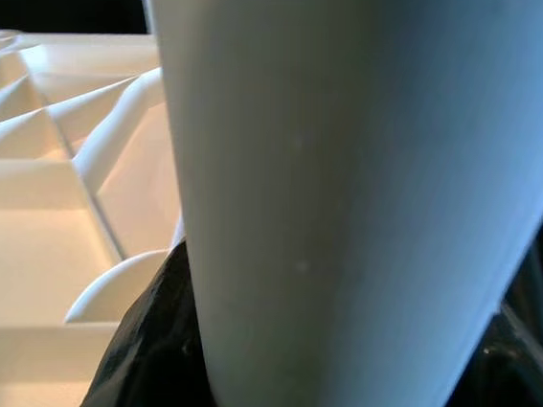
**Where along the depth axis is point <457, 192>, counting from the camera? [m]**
About 0.049 metres

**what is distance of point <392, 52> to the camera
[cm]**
About 4.1 centimetres

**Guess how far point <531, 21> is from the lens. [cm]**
About 4.1 centimetres

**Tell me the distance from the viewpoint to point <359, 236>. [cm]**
About 5.2 centimetres

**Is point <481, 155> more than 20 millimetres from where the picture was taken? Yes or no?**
Yes

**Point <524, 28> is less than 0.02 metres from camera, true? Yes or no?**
No

